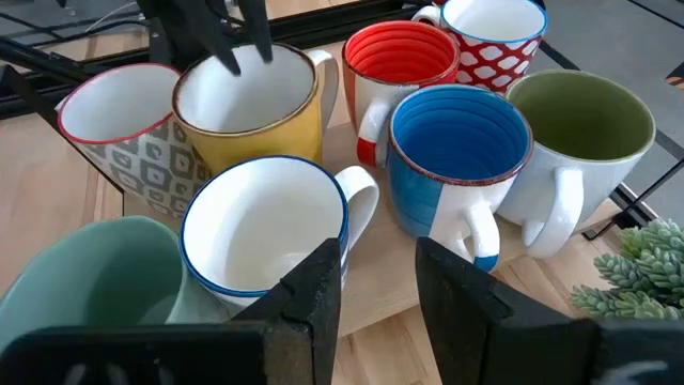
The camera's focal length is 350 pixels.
Query: Where along the depth axis is the blue mug at column 460, row 160, counting from the camera, in inches? Leave out the unit.
Result: 10.3
Query: How far from the camera would you say the teal mug at column 75, row 282 is, in inches? Leave out the unit.
Result: 7.6
Query: Is the point at column 134, row 291 at less than 4.6 in from the camera?
Result: no
Query: Would you say the red mug at column 401, row 64 or the yellow mug at column 251, row 102 is farther from the camera?
Result: red mug
